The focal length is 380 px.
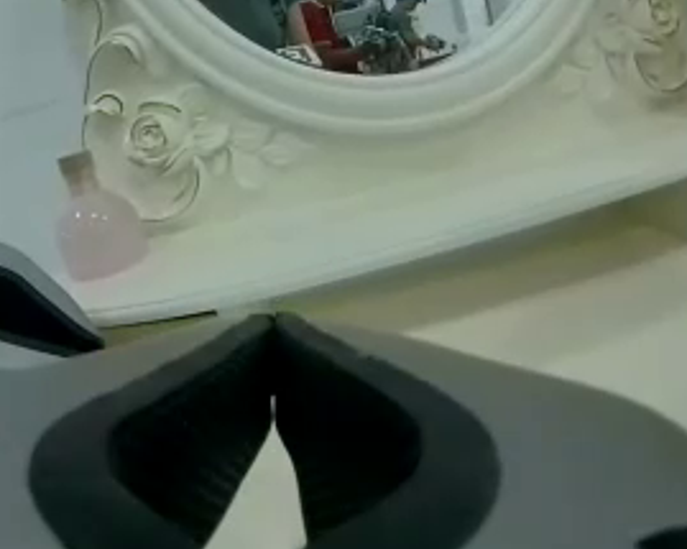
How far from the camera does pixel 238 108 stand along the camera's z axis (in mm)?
299

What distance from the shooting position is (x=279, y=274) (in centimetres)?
24.9

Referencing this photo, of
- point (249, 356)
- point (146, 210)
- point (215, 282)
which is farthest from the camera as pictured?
point (146, 210)

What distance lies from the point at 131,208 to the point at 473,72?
318mm

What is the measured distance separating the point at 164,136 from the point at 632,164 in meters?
0.375

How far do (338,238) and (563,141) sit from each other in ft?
0.780

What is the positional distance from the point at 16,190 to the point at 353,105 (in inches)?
15.70

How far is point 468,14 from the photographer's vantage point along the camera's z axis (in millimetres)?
297

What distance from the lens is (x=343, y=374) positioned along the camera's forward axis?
83 mm

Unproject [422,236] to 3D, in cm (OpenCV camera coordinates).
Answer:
(5.1, -2.3, 25.4)

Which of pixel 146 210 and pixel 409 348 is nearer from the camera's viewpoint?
pixel 409 348

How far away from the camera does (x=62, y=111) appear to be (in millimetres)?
310

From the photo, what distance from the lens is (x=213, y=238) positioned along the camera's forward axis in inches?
12.78

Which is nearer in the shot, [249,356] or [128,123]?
[249,356]

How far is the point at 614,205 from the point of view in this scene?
376 mm

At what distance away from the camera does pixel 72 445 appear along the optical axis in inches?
2.08

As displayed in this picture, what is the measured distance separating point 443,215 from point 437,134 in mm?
94

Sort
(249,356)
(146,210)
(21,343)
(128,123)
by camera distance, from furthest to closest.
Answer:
(146,210), (128,123), (21,343), (249,356)

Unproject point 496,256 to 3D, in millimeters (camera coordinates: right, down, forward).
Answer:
(145, -12, 371)

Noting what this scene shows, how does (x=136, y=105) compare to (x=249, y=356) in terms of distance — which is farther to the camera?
(x=136, y=105)

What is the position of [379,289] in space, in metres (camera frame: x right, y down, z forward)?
(0.033, 0.015, 0.374)

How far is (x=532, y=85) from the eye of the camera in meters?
0.307

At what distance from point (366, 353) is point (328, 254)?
0.570 feet
